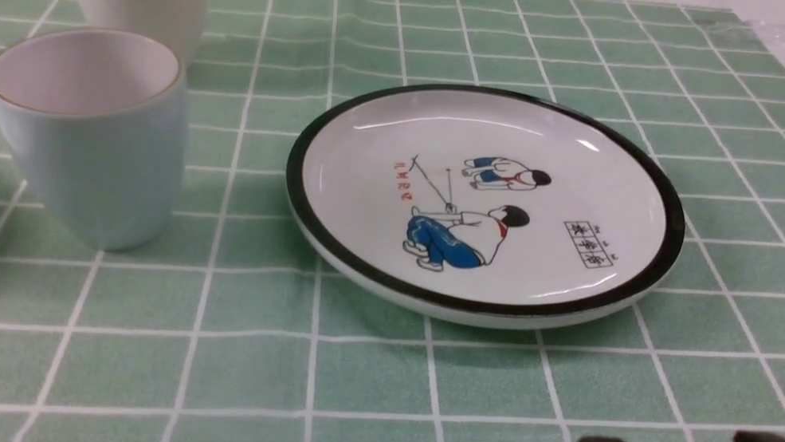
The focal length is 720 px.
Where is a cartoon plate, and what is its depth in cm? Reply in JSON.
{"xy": [482, 200], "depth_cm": 37.4}
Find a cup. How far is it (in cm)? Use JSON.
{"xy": [92, 136], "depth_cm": 27.1}
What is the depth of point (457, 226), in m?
0.355
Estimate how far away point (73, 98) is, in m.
0.317
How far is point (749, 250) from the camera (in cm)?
37.6
